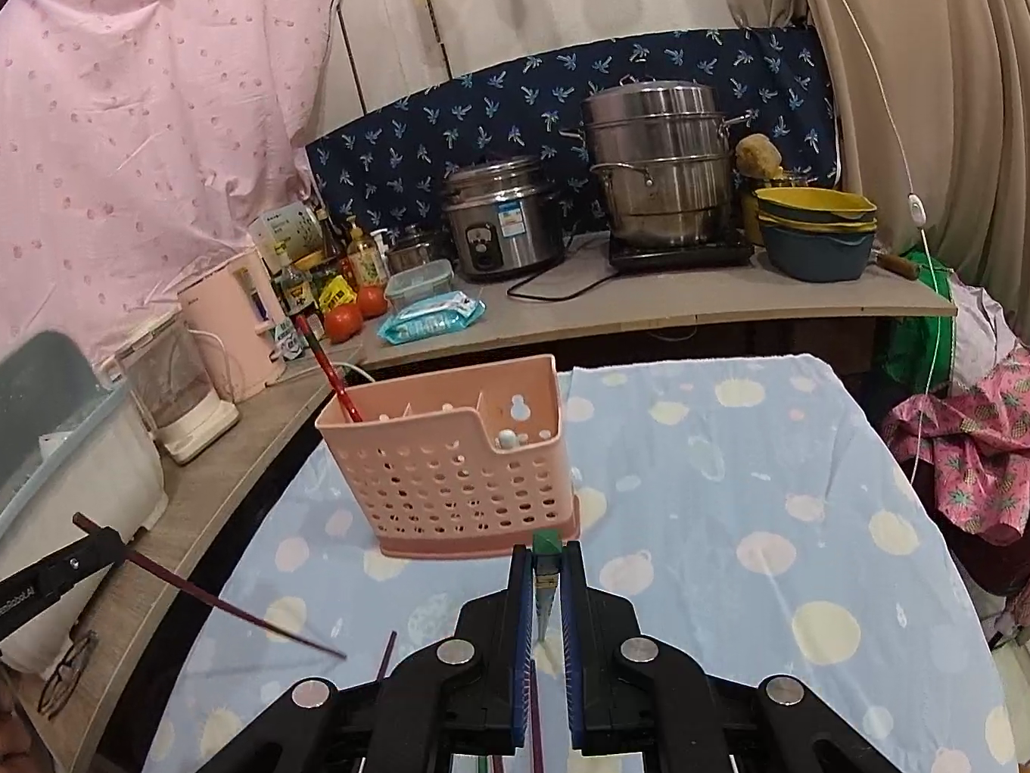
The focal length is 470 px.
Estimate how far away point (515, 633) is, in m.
0.086
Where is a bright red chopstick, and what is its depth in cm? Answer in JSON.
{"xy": [303, 325], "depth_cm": 34.7}
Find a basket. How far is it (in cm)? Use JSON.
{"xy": [424, 469], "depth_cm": 33.8}
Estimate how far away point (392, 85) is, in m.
1.008
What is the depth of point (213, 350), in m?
0.648
